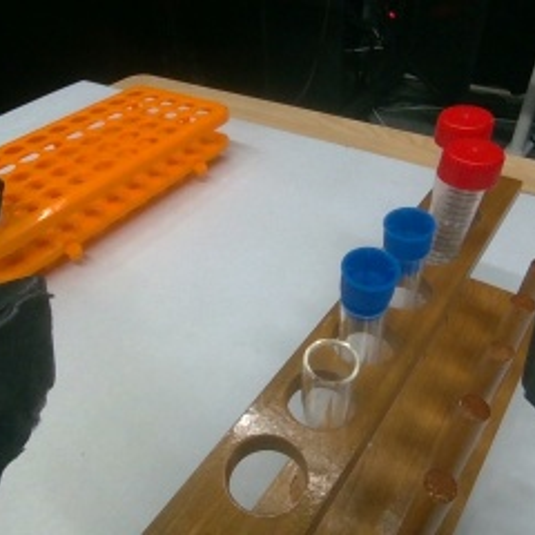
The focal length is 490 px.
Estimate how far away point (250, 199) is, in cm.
39.7
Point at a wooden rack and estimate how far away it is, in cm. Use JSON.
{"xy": [377, 475], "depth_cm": 20.2}
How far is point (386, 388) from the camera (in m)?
0.153
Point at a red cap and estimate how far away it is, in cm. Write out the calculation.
Position in the image: (473, 157)
Edges: (442, 153), (499, 172)
Size in pixels = √((499 − 442)² + (172 − 153)²) = 60 px
Real size ≈ 2.0 cm
Depth = focal length × real size ÷ size in pixels = 490 × 2.0 ÷ 60 = 16.3 cm
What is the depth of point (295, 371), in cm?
16.0
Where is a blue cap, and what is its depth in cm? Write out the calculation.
Position in the image: (368, 266)
Edges: (371, 248), (371, 317)
Size in pixels = 317 − 248 = 69 px
Real size ≈ 2.0 cm
Depth = focal length × real size ÷ size in pixels = 490 × 2.0 ÷ 69 = 14.2 cm
